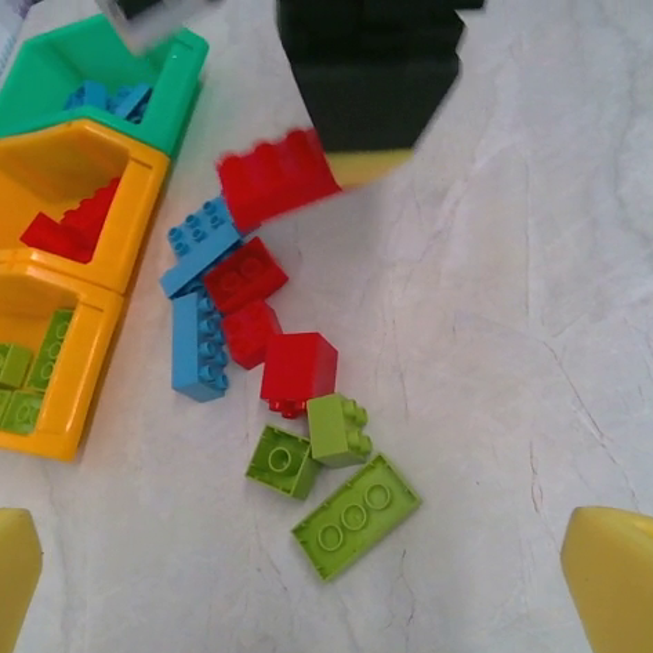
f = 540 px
How far ahead along the tool axis is the loose legos @ (301,370) from the TCP? Report lengths in centimetres.

~18.9 cm

Is the loose legos @ (301,370) left or right of the gripper, and by how much? Report lengths in centimetres.

right: 0.3 cm

